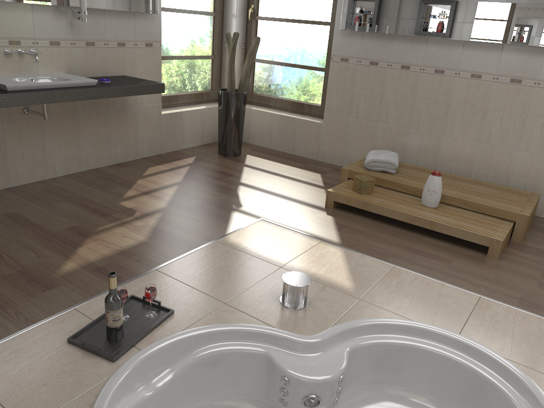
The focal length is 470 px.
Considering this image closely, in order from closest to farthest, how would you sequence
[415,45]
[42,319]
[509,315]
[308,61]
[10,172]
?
1. [42,319]
2. [509,315]
3. [10,172]
4. [415,45]
5. [308,61]

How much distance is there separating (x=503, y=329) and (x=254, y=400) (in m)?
1.26

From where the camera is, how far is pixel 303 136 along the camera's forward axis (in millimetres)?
4981

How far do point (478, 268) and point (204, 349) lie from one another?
1.81m

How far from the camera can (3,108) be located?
335 centimetres

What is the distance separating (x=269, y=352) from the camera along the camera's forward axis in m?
2.09

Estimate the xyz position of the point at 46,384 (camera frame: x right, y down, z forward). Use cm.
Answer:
(-83, 67, 174)

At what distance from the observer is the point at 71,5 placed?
11.4ft

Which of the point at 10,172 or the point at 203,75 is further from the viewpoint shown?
the point at 203,75

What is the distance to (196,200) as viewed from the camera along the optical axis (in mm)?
3600

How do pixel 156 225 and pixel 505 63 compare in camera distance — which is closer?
pixel 156 225

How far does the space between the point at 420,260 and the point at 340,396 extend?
1097 millimetres

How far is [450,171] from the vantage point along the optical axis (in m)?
4.20

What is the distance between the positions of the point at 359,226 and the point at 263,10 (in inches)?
115

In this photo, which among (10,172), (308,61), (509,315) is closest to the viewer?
(509,315)

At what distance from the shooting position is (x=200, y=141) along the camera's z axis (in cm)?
514

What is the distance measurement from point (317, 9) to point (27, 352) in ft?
13.4

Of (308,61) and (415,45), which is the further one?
(308,61)

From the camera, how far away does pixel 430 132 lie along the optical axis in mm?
4215

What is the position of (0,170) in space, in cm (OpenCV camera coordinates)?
(-199, -24, 345)

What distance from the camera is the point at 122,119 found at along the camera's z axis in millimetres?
4222

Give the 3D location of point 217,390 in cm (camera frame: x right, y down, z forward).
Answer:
(-25, 85, 215)

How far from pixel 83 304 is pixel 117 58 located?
2.51 m
